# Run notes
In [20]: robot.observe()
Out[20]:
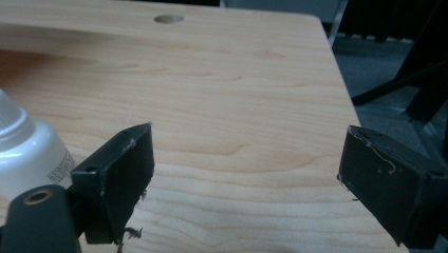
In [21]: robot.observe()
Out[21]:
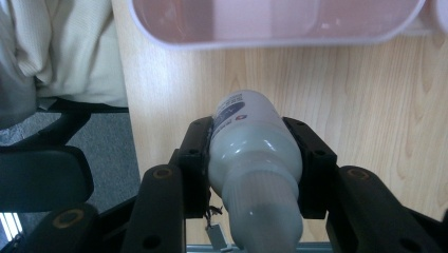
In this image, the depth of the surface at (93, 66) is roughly 28.8 centimetres.
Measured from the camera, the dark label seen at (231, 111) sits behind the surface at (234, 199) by 3.1 centimetres.
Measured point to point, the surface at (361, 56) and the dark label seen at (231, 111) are 22.9 centimetres apart.
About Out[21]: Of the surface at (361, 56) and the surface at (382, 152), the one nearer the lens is the surface at (361, 56).
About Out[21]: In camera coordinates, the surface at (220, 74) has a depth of 25.8 centimetres.
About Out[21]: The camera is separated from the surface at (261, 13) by 23.3 centimetres.
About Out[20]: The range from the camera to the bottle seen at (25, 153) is 9.6 centimetres.
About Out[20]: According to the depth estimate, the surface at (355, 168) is 8.5 centimetres from the camera.
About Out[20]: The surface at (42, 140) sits 10.2 centimetres from the camera.
